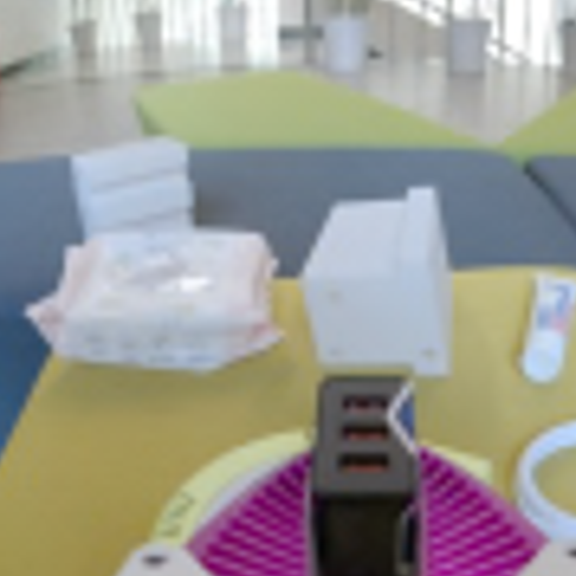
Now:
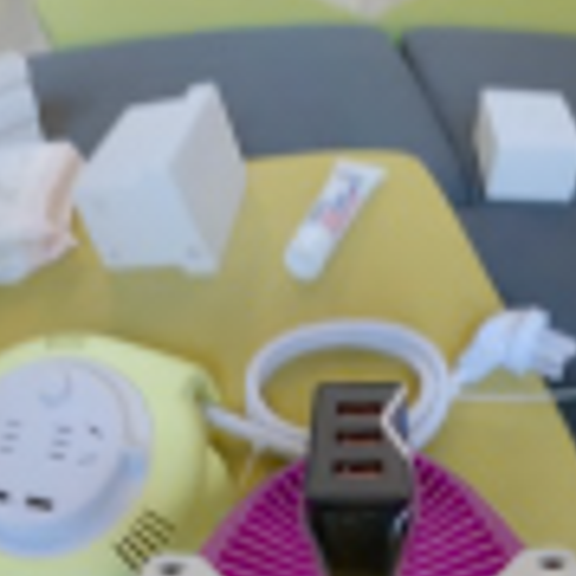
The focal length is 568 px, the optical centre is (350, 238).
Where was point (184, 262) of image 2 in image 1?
[416, 362]
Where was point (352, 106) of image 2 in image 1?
[506, 227]
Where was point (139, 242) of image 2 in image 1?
[369, 339]
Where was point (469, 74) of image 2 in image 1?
out of view
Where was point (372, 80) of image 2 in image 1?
[517, 203]
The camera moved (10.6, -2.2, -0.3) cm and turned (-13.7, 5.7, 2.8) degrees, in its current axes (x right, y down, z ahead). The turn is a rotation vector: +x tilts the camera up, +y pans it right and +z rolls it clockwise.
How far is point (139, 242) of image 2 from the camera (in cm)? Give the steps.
Same point in image 1: (369, 339)
Lens distortion: too large to triangulate
Depth: about 32.2 cm
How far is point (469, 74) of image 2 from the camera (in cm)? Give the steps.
Same point in image 1: out of view, so can't triangulate
Depth: about 68.5 cm
